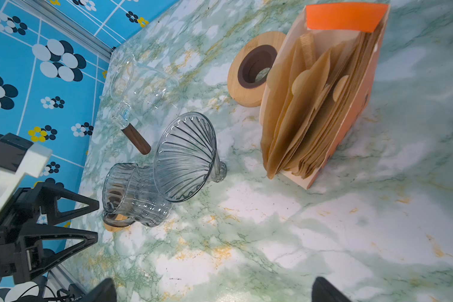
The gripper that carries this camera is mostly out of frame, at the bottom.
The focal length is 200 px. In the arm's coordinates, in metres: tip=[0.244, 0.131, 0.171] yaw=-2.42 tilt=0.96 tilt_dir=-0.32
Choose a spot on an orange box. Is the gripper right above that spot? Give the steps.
Orange box: at (347, 18)
Going straight down, the gripper lands at: (299, 262)
Error right in the picture ≈ 0.079 m
Error up in the picture ≈ 0.155 m
Picture right, in the arm's axes = (cos(yaw), sin(yaw)) = (cos(-2.42), sin(-2.42)) = (-0.751, -0.661)
Picture up, in the arm's axes = (-sin(yaw), cos(yaw)) = (0.661, -0.751)
Move = error right · picture right + error up · picture up = 0.079 · (-0.751, -0.661) + 0.155 · (0.661, -0.751) = (0.043, -0.169) m
New position = tip + move = (0.244, 0.131) + (0.043, -0.169) = (0.287, -0.038) m
Distance to move = √(0.043² + (-0.169)²) = 0.174 m
Lined up (within 0.02 m)? 0.174 ≥ 0.02, so no
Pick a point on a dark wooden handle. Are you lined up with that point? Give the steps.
Dark wooden handle: at (130, 132)
Going straight down, the gripper lands at: (299, 262)
Error right in the picture ≈ -0.249 m
Error up in the picture ≈ 0.203 m
Picture right, in the arm's axes = (cos(yaw), sin(yaw)) = (cos(-2.42), sin(-2.42)) = (-0.751, -0.661)
Picture up, in the arm's axes = (-sin(yaw), cos(yaw)) = (0.661, -0.751)
Move = error right · picture right + error up · picture up = -0.249 · (-0.751, -0.661) + 0.203 · (0.661, -0.751) = (0.321, 0.012) m
New position = tip + move = (0.244, 0.131) + (0.321, 0.012) = (0.565, 0.143) m
Distance to move = √(0.321² + 0.012²) = 0.321 m
Lined up (within 0.02 m)? 0.321 ≥ 0.02, so no
